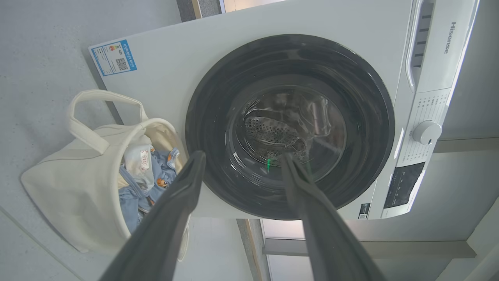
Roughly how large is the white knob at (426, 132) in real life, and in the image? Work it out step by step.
Physical span: about 5.7 cm
Edges: (420, 143), (433, 121)
Span in pixels = sqrt((433 - 420)^2 + (143 - 121)^2) = 26 px
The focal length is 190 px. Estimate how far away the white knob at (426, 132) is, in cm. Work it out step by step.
Distance = focal length * physical span / span in pixels = 190 * 5.7 / 26 = 41.7 cm
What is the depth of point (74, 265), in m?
0.416
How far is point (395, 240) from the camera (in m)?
1.785
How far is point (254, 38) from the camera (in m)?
0.390
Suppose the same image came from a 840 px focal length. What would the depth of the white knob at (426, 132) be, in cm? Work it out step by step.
Distance = focal length * physical span / span in pixels = 840 * 5.7 / 26 = 184.2 cm
